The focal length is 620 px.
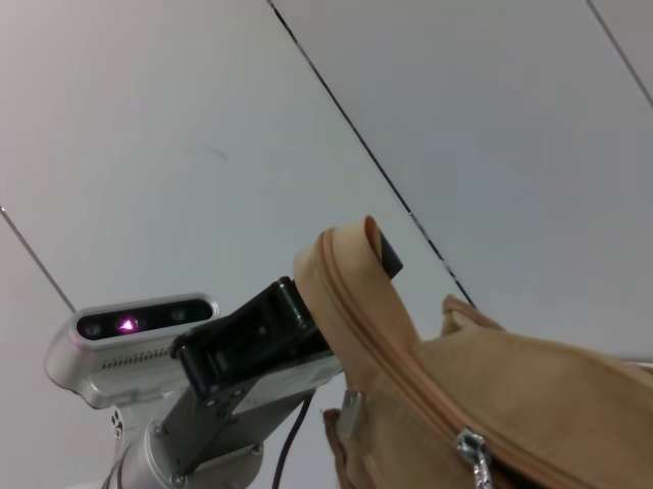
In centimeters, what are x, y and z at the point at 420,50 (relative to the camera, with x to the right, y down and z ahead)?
(10.4, -23.3, 73.8)

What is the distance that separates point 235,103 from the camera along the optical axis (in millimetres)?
778

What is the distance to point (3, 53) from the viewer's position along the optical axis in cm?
71.0

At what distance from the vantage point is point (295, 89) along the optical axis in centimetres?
80.0

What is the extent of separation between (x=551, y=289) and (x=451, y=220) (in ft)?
0.500

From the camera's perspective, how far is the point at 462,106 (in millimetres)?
740

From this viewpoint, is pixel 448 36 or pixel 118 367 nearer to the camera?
pixel 118 367

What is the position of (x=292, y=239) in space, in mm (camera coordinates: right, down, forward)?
(-52, -8, 785)

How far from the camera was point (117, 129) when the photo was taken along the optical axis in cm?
73.7

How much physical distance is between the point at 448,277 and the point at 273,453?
323mm

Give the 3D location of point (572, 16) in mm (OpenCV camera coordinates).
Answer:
(241, -231, 627)

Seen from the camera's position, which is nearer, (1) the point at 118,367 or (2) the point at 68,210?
(1) the point at 118,367

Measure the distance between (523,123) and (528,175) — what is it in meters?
0.063

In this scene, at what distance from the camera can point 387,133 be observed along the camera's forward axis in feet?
2.635

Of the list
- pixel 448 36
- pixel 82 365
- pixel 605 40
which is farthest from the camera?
pixel 448 36

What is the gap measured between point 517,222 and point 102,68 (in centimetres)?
53.5

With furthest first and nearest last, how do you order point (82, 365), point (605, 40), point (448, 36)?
point (448, 36)
point (605, 40)
point (82, 365)

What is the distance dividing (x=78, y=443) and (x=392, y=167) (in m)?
0.504

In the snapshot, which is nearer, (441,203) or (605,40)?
(605,40)

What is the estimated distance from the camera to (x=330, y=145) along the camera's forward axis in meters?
0.807

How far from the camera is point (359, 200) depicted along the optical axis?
0.814 metres

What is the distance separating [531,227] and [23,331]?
1.980 ft

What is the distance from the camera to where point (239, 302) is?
29.92 inches
